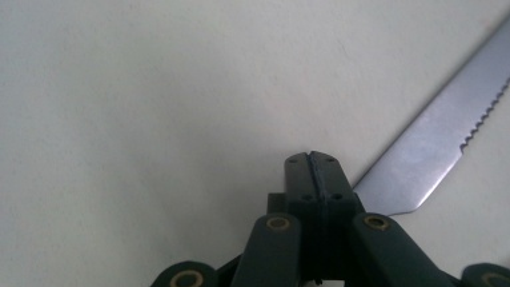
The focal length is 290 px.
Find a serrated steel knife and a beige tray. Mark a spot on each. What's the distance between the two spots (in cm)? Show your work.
Serrated steel knife: at (453, 114), depth ≈ 10.7 cm
Beige tray: at (132, 100), depth ≈ 12.1 cm
Offset in the image plane ≈ 12.6 cm
Depth offset = 12.1 − 10.7 = 1.4 cm
Total distance = √(offset in the image plane² + depth offset²) = √(12.6² + 1.4²) = 12.7 cm
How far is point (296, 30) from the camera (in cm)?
11.5
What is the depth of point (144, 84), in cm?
12.1
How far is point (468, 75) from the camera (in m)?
0.106
